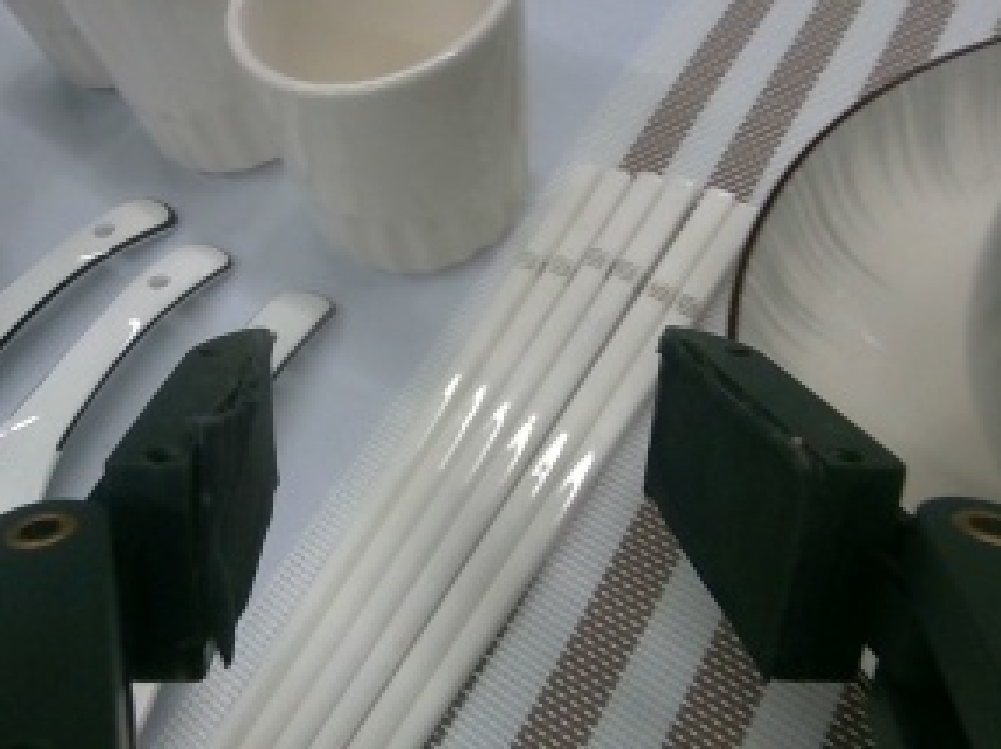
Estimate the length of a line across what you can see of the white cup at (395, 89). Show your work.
Real size ≈ 5.5 cm
Edges: (266, 95), (521, 85)
Apparent size = √((521 - 266)² + (95 - 85)²) = 255 px
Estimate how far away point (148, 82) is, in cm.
20.0
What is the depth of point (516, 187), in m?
0.191
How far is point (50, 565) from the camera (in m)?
0.062
